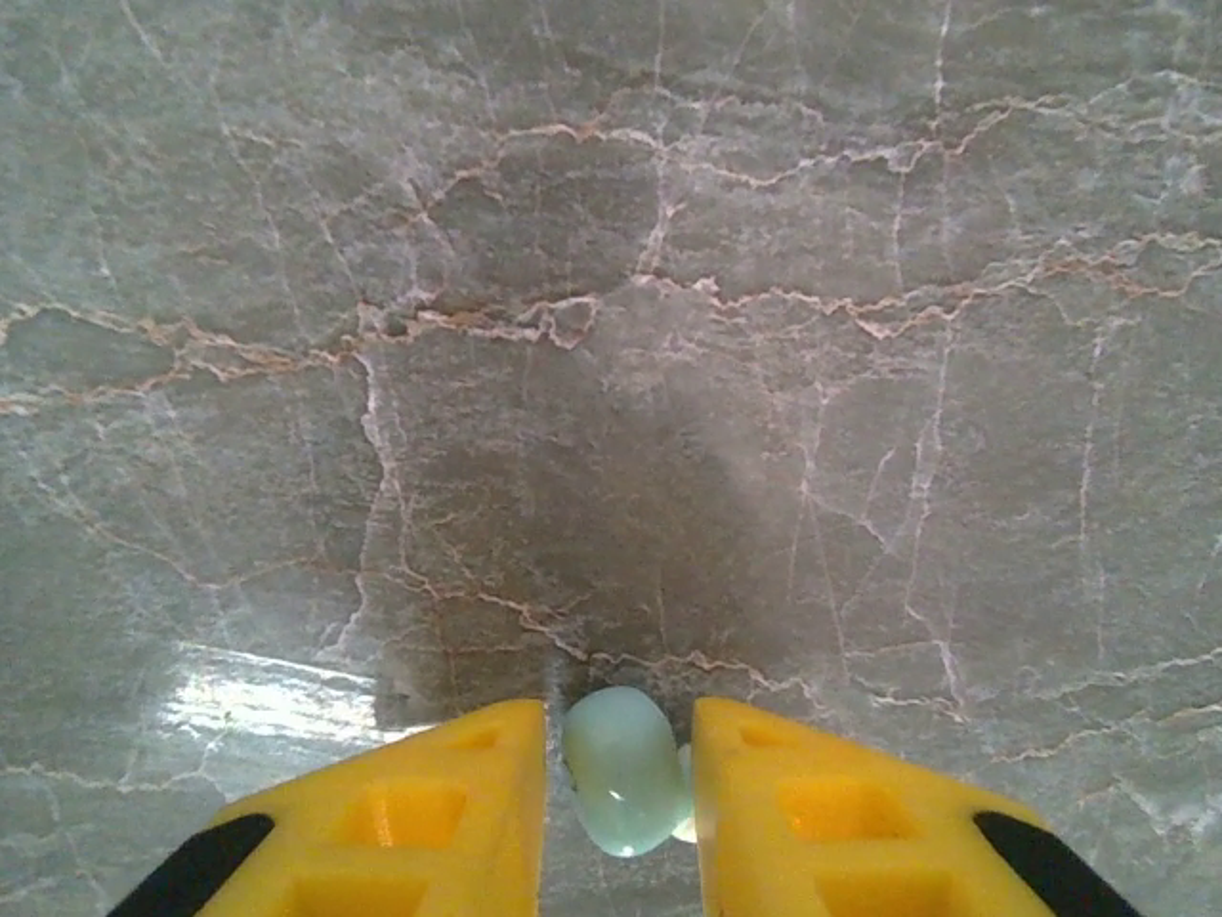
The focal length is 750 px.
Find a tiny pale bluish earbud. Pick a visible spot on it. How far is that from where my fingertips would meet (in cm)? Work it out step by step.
Where the fingertips would meet: pixel (621, 733), depth ≈ 9.3 cm
Tiny pale bluish earbud: pixel (617, 740), depth ≈ 9.4 cm
Ahead = object depth − fingertip depth = 9.4 − 9.3 = 0.1 cm
Right of the fingertips ≈ -0.1 cm
Down from the fingertips ≈ 0.1 cm
Straight-line distance = √(ahead² + right² + down²) = √(0.1² + (-0.1)² + 0.1²) = 0.2 cm
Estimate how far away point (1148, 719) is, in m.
0.12
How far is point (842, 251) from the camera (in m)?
0.09
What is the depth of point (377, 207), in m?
0.08
